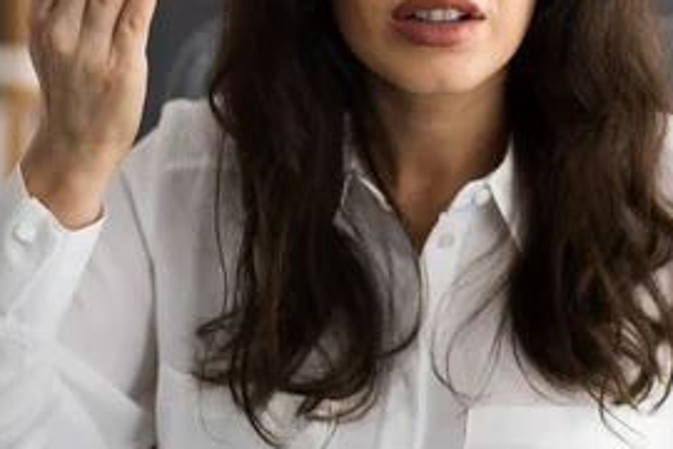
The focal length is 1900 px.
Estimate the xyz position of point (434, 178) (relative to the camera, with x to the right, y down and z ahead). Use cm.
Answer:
(8, -4, 158)

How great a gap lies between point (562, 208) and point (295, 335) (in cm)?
23

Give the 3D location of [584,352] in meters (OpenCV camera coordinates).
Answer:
(0.19, 0.10, 1.46)

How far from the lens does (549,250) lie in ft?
4.94

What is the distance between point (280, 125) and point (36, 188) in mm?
269

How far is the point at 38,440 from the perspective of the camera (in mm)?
1463

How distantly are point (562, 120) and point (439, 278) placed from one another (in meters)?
0.17

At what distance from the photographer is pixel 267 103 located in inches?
61.6

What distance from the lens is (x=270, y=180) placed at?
5.09 feet

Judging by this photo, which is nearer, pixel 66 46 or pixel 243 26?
pixel 66 46

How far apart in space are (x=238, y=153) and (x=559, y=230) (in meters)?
0.28

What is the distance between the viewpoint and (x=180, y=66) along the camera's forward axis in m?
1.72

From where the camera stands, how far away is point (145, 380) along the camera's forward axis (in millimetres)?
1578

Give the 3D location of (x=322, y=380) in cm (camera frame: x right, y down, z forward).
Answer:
(-1, 12, 148)

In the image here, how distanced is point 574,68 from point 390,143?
17 centimetres

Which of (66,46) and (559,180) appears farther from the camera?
(559,180)

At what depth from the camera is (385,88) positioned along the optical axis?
1.58m

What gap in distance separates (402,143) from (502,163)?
0.09 meters

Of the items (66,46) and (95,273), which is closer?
(66,46)

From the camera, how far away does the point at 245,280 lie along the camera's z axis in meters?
1.54

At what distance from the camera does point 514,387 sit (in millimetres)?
1485
